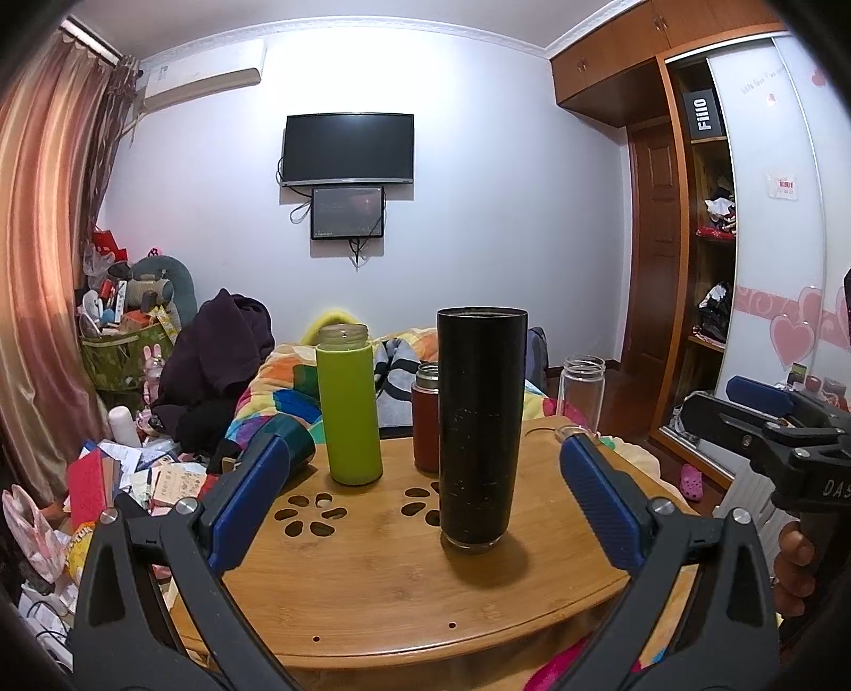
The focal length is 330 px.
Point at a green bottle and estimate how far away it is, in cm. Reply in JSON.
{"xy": [344, 353], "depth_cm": 31.7}
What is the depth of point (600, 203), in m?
2.051
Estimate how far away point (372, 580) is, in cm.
21.3
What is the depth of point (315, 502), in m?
0.312
